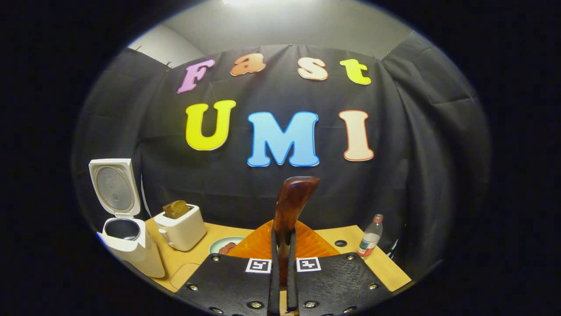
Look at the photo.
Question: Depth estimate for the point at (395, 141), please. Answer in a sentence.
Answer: The distance between the camera and the point at (395, 141) comes out to 56.8cm.

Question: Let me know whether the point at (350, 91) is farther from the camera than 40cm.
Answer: yes

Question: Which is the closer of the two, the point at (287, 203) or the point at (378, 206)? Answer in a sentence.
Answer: In the depth comparison of the point at (287, 203) and the point at (378, 206), the closer one is the point at (287, 203).

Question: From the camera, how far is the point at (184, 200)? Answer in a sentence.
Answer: The scene depth at the point at (184, 200) is 66.6cm.

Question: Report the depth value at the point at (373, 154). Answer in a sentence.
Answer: The estimated depth of the point at (373, 154) from the camera is 64.3cm.

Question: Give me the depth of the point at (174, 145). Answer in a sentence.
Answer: The estimated depth of the point at (174, 145) from the camera is 65.7cm.

